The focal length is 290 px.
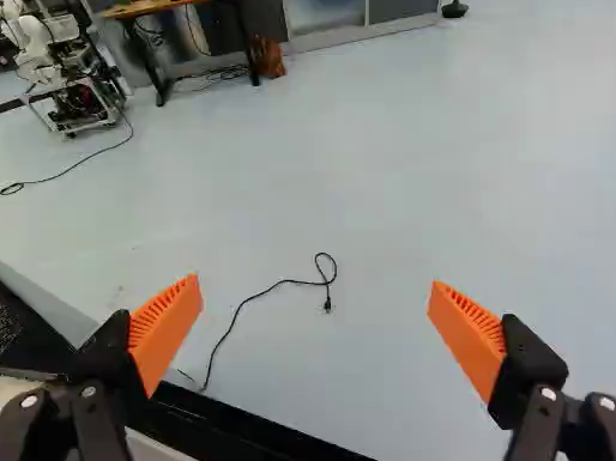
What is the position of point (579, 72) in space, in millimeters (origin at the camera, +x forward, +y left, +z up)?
(2169, -2203, 1285)

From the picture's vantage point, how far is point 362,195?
5.090 ft

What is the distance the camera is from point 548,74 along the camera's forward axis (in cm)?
219.2

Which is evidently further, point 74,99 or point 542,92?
point 74,99

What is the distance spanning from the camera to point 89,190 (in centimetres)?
188.0

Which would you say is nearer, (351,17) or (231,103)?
(231,103)

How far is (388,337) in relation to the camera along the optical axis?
1.063 metres

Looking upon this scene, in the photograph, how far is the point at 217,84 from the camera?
284.2 cm

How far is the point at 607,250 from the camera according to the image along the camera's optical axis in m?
1.162

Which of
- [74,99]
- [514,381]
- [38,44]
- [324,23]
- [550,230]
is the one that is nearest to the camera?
[514,381]

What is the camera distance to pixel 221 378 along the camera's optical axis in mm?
1049

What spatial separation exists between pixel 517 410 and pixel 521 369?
0.015 meters

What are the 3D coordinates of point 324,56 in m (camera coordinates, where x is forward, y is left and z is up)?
(2.993, -0.174, 1.845)

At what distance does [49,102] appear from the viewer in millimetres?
2557

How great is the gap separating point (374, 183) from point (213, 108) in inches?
66.62

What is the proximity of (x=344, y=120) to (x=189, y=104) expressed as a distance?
1.464m

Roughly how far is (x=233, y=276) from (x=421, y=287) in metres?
0.817

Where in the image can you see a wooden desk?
(176,4)
